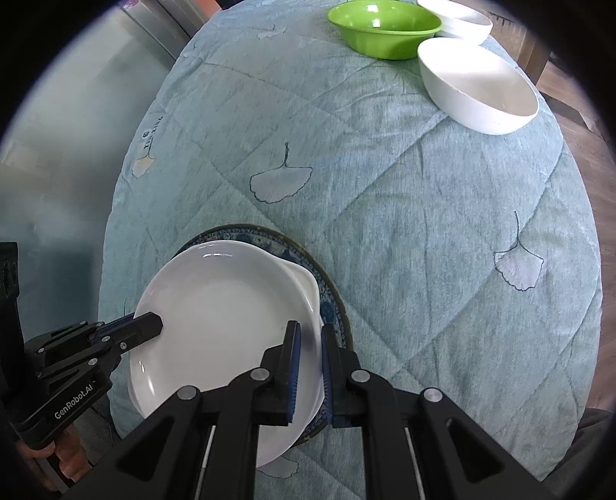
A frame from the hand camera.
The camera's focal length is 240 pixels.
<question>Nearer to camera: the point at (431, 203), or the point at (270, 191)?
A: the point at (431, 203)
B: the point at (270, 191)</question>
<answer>A</answer>
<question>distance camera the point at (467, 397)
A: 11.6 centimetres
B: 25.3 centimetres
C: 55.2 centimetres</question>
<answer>A</answer>
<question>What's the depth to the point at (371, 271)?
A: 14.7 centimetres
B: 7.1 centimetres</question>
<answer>A</answer>
